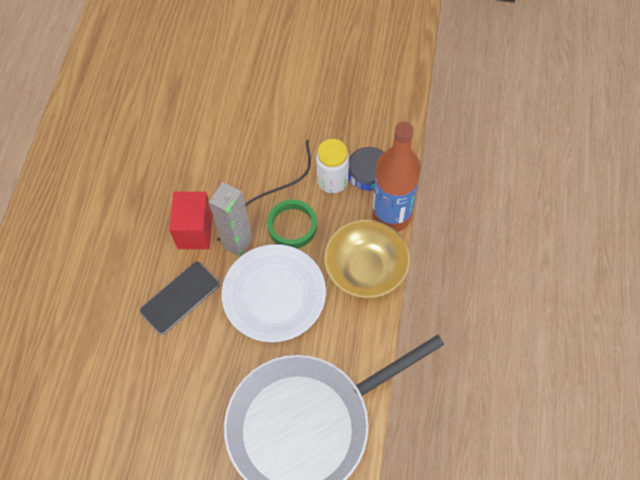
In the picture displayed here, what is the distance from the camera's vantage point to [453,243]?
2450mm

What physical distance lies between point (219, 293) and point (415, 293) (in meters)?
1.07

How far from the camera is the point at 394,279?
141.1 cm

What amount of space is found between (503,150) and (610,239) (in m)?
0.45

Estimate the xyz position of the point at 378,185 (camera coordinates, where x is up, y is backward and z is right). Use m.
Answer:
(0.096, -1.346, 0.103)

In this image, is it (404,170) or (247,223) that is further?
(247,223)

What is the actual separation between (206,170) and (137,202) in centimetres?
15.0

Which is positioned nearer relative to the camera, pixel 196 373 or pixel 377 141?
pixel 196 373

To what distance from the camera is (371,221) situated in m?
1.43

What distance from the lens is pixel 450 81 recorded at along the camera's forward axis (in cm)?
271.6

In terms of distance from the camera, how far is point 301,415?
1.32 metres

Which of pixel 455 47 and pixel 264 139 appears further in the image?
pixel 455 47

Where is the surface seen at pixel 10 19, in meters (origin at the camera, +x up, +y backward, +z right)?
(0.827, -2.873, -1.161)

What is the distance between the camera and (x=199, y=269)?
4.720ft

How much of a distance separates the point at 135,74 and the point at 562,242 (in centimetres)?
146.4

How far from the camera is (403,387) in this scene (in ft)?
7.41

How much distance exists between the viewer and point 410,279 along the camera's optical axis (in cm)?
240.1
